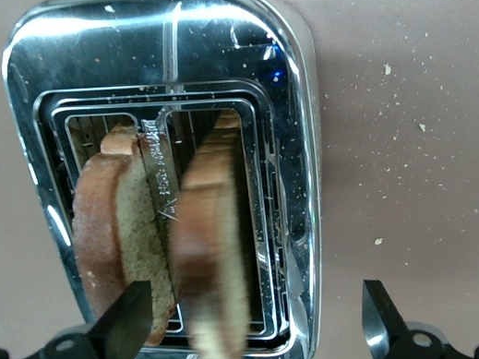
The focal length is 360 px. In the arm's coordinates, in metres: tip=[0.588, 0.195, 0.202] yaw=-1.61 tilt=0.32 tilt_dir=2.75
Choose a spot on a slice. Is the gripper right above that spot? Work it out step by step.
Slice: at (118, 249)
Spot straight below the gripper: (267, 247)
Offset right in the picture ~ -0.055 m
Offset up in the picture ~ 0.029 m
Picture right, in the arm's axes = (cos(yaw), sin(yaw)) = (cos(-1.61), sin(-1.61)) = (-0.039, -0.999)
Picture up, in the arm's axes = (-sin(yaw), cos(yaw)) = (0.999, -0.039)
Move = offset right * picture right + offset up * picture up = -0.055 * (-0.039, -0.999) + 0.029 * (0.999, -0.039) = (0.031, 0.054) m
Target = tip + move = (0.588, 0.195) + (0.031, 0.054) = (0.619, 0.249) m
Distance to move = sqrt(0.031**2 + 0.054**2) = 0.062 m
Lined up (within 0.02 m)? 0.062 >= 0.02, so no
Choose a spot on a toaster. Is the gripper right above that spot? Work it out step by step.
Toaster: at (151, 55)
Spot straight below the gripper: (267, 247)
Offset right in the picture ~ -0.048 m
Offset up in the picture ~ 0.101 m
Picture right, in the arm's axes = (cos(yaw), sin(yaw)) = (cos(-1.61), sin(-1.61)) = (-0.039, -0.999)
Picture up, in the arm's axes = (-sin(yaw), cos(yaw)) = (0.999, -0.039)
Move = offset right * picture right + offset up * picture up = -0.048 * (-0.039, -0.999) + 0.101 * (0.999, -0.039) = (0.103, 0.044) m
Target = tip + move = (0.588, 0.195) + (0.103, 0.044) = (0.691, 0.239) m
Distance to move = sqrt(0.103**2 + 0.044**2) = 0.112 m
Lined up (within 0.02 m)? 0.112 >= 0.02, so no
